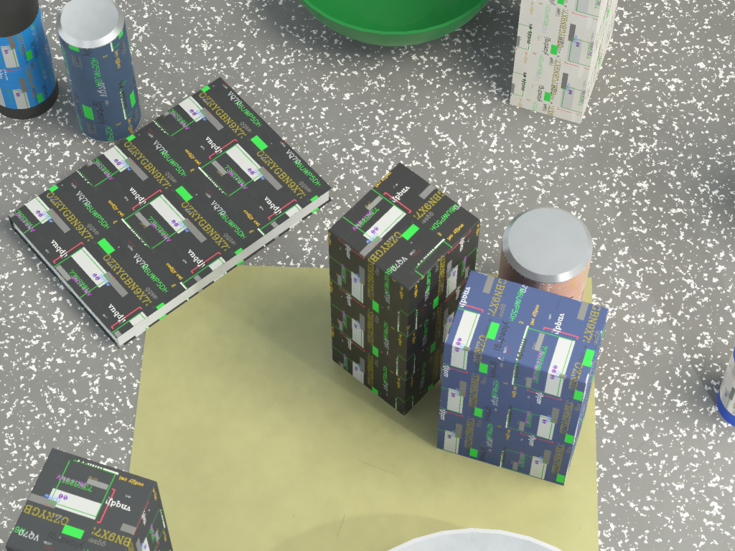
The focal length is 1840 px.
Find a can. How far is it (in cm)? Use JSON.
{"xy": [99, 68], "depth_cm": 144.2}
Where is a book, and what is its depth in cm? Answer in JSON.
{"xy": [169, 211], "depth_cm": 147.5}
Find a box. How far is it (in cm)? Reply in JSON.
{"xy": [398, 284], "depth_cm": 124.2}
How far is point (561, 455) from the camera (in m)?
1.329
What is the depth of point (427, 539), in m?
1.300
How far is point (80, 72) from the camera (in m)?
1.449
